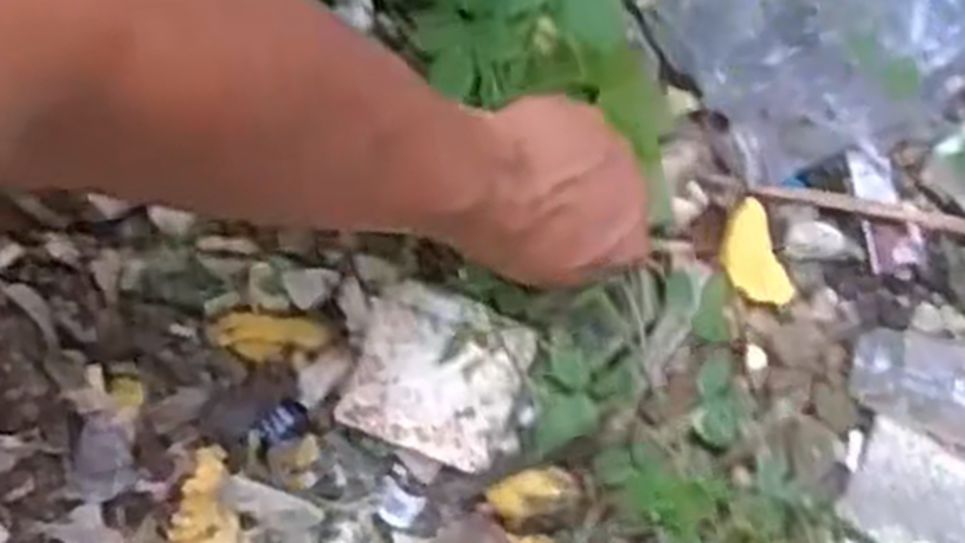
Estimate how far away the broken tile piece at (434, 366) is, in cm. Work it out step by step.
Opposite edges: (356, 356), (524, 410)
True size: about 8.9 cm
Size in the image = sqrt((524 - 356)^2 + (410 - 356)^2) = 176 px
Focal length: about 1300 px
Depth = focal length * true size / size in the image = 1300 * 8.9 / 176 = 65.7 cm
